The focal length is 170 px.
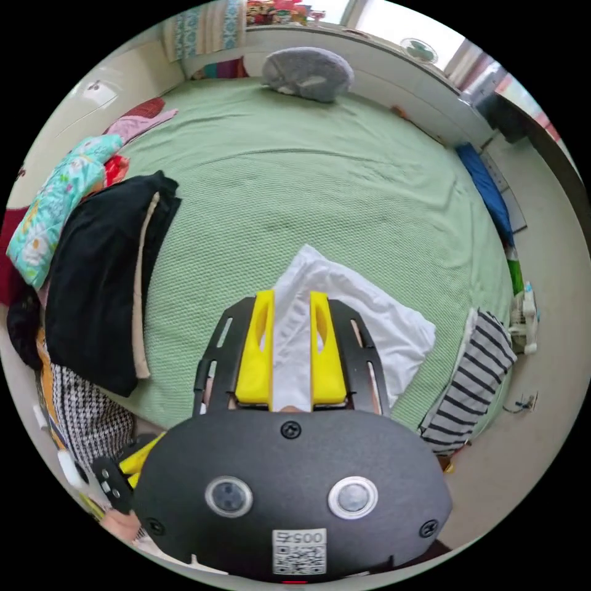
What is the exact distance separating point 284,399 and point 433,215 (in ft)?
1.796

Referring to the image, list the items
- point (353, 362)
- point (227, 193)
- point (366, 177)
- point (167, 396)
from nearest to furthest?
1. point (353, 362)
2. point (167, 396)
3. point (227, 193)
4. point (366, 177)

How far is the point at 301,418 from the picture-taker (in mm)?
47

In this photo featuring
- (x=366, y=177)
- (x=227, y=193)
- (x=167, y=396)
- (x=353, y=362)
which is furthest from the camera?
(x=366, y=177)

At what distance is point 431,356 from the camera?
27.2 centimetres

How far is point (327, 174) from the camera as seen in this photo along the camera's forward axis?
0.320 meters

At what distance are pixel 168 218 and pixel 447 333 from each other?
0.606 metres

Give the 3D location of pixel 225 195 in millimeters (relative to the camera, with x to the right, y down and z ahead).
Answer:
(-138, -200, 280)

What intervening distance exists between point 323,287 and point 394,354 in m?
0.170

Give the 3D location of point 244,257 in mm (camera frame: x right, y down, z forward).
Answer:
(-87, -69, 268)

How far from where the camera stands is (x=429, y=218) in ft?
1.101

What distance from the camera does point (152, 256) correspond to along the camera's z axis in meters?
0.227

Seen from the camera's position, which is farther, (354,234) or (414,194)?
(414,194)

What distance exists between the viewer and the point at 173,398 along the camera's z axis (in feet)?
0.725

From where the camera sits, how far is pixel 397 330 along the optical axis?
0.866 feet

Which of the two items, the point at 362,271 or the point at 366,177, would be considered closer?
the point at 362,271

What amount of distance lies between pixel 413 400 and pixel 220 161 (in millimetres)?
653

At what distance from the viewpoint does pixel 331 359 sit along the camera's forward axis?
2.89 inches

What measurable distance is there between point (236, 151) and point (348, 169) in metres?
0.272

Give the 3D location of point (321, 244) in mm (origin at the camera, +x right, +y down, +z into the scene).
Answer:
(41, -95, 286)

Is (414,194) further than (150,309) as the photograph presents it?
Yes

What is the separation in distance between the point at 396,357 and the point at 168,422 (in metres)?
0.435

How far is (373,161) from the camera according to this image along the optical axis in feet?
1.202
